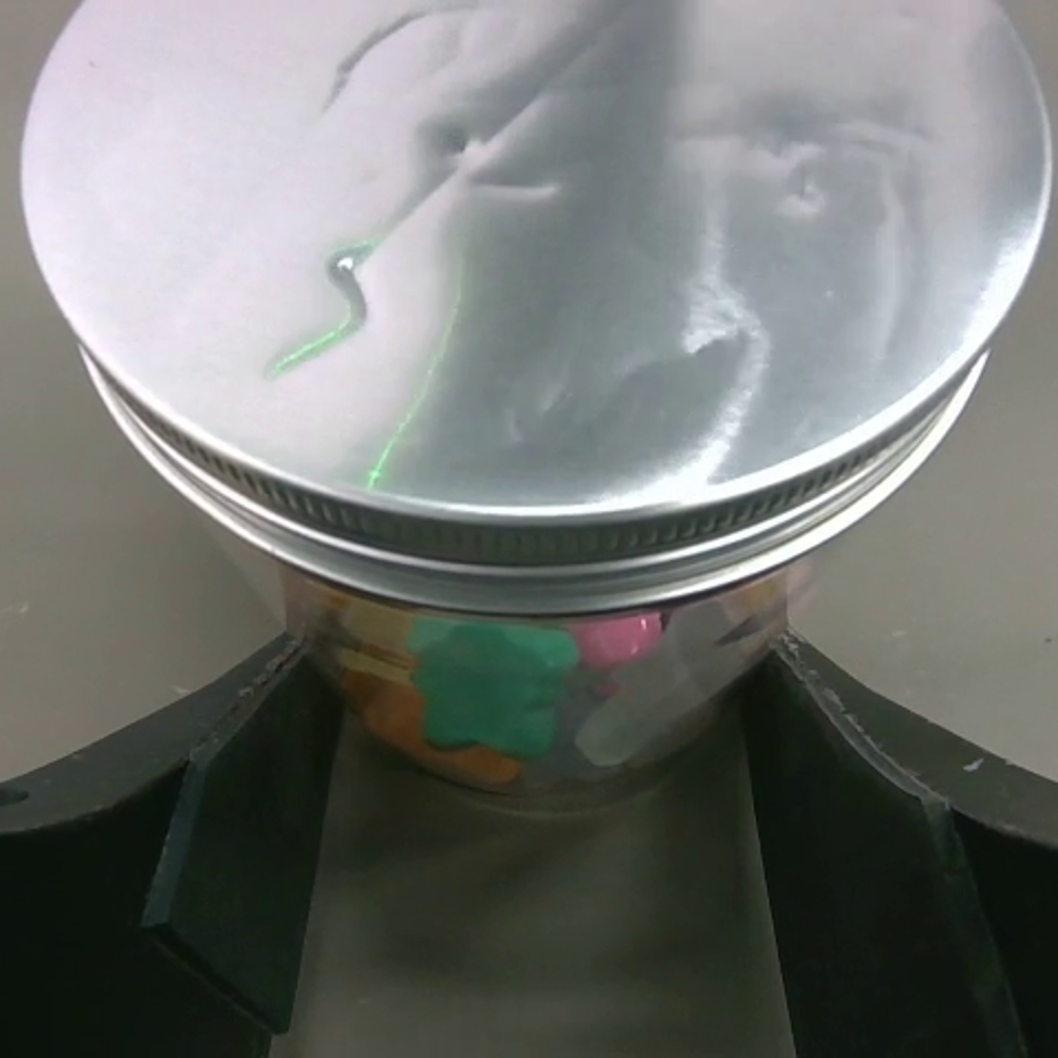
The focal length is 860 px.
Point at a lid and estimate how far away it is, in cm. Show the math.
Position in the image: (589, 298)
Edges: (60, 305), (1008, 305)
Span in pixels = 1008 - 60 = 948 px
Real span ≈ 6.8 cm
Depth = focal length · real span / span in pixels = 860 · 6.8 / 948 = 6.2 cm
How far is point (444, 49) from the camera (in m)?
0.073
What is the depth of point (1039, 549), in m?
0.158
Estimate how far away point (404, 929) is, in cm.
13.4
